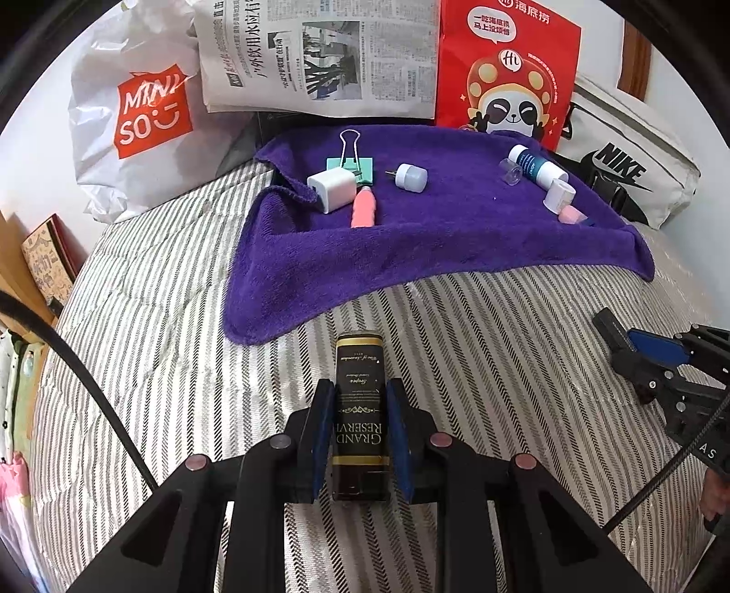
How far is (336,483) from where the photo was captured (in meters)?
0.100

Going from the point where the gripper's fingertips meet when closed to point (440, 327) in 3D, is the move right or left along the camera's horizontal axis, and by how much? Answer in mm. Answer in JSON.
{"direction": "right", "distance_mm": 44}

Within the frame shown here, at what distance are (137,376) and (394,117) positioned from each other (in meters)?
0.347

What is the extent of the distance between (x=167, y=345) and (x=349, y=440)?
12.4cm

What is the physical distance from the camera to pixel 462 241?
14.9 centimetres

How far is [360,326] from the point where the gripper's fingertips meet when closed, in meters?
0.035

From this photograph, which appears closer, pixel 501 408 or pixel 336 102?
pixel 501 408

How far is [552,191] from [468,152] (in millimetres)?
118

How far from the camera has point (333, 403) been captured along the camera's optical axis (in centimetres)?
11.4

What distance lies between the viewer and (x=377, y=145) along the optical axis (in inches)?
10.56

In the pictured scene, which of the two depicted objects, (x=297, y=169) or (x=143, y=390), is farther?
(x=297, y=169)

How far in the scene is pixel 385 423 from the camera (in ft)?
0.367

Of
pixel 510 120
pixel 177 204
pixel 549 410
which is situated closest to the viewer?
pixel 549 410

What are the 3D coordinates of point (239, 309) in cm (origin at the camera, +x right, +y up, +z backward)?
(-6.3, 0.4, -13.8)

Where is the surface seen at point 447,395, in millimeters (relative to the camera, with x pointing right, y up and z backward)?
(42, -38, -126)

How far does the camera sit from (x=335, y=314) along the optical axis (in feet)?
0.504

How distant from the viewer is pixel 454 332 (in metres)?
0.147

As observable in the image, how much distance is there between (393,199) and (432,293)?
0.101 meters

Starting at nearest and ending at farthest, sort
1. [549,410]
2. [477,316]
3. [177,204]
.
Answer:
[549,410] → [477,316] → [177,204]

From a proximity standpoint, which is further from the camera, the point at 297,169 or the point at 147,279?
the point at 297,169

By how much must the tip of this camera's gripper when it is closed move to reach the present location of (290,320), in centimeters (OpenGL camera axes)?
(-3.6, 3.2, -1.5)

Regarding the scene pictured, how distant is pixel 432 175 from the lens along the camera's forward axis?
24.8cm

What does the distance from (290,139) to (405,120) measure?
0.138 metres

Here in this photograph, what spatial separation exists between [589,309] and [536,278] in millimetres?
52

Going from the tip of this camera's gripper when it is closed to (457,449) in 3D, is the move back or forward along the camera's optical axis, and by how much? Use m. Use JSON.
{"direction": "back", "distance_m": 0.055}

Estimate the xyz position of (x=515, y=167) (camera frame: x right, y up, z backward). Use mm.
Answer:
(165, 158, -231)

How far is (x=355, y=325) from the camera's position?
5.90 inches
